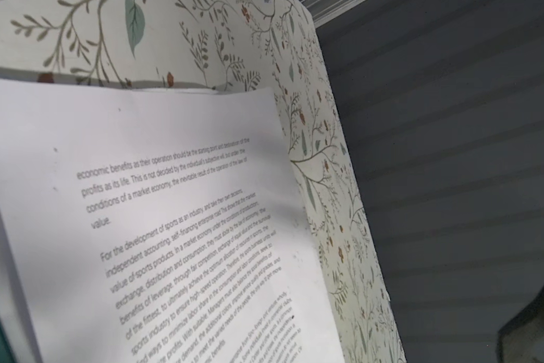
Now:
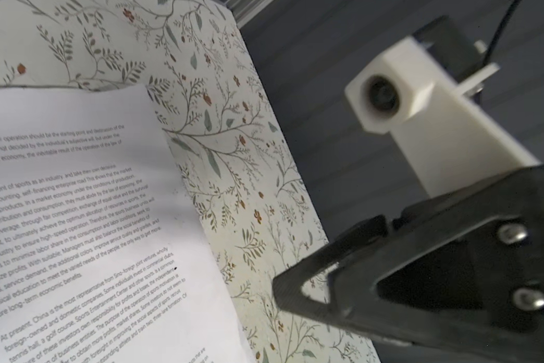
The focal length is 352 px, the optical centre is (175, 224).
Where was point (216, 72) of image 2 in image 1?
[306, 85]
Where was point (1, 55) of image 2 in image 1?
[153, 59]
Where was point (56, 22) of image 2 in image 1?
[193, 18]
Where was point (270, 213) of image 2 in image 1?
[348, 249]
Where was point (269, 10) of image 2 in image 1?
[346, 18]
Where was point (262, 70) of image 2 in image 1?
[332, 83]
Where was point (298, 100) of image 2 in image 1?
[365, 120]
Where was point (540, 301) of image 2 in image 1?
out of view
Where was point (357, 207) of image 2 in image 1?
[412, 242]
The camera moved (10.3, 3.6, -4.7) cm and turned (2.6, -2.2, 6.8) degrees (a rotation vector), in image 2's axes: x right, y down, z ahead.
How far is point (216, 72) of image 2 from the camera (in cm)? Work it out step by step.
In image 1: (306, 85)
Lens distortion: small, but non-square pixels can throw off triangulation
Estimated depth ≈ 48.2 cm
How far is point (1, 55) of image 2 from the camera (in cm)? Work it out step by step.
In image 1: (153, 59)
Lens distortion: small, but non-square pixels can throw off triangulation
Estimated depth ≈ 23.6 cm
